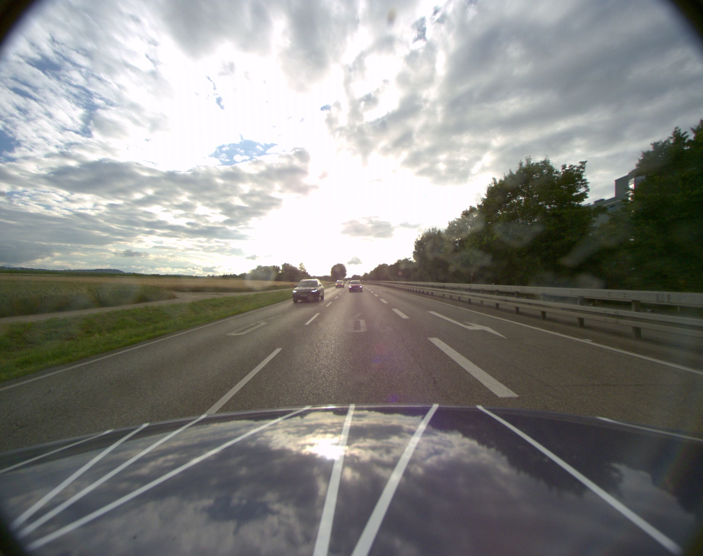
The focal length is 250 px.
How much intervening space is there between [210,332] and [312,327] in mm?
3424

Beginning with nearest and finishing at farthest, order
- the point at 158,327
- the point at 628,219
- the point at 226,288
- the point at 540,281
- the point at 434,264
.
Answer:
the point at 158,327 → the point at 628,219 → the point at 540,281 → the point at 226,288 → the point at 434,264

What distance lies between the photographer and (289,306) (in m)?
15.9

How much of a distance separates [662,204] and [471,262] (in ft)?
61.9

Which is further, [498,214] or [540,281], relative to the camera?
[498,214]

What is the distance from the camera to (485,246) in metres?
29.0

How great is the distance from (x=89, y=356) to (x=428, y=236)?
185ft

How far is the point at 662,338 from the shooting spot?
179 inches

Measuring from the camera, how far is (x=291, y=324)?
30.7 ft

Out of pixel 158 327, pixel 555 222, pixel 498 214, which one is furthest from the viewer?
pixel 498 214

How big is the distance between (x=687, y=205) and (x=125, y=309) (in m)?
29.3

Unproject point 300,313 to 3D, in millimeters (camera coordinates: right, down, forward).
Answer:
(-2671, 1639, 12490)

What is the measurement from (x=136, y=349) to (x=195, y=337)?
1438mm

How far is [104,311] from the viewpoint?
12.8 metres

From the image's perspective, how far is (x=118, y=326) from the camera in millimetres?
9979

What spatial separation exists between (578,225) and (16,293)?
123 feet

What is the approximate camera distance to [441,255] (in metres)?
43.6

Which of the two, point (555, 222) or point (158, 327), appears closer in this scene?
point (158, 327)

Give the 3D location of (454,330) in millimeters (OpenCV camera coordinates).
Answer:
(3154, 1559, 7694)

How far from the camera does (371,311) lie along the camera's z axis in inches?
481

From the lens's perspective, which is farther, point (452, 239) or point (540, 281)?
point (452, 239)

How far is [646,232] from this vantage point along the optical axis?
14.0m

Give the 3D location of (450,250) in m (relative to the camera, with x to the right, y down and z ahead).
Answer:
(15.84, -4.89, 39.90)
